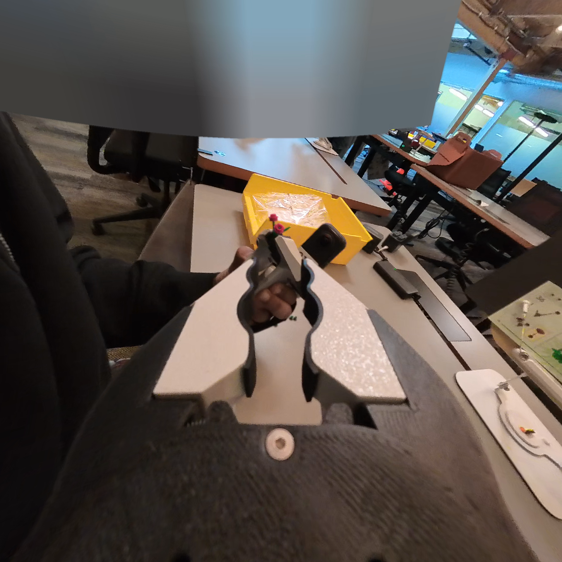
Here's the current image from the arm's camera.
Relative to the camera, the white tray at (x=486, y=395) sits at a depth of 0.480 m.
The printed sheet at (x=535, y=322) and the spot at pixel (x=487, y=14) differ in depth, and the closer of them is the printed sheet at (x=535, y=322).
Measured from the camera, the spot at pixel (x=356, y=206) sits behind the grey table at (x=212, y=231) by 0.340 m.
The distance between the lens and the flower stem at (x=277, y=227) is 0.197 m.
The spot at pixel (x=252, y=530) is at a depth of 0.039 m.
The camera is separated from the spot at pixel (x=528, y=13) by 4.332 m.
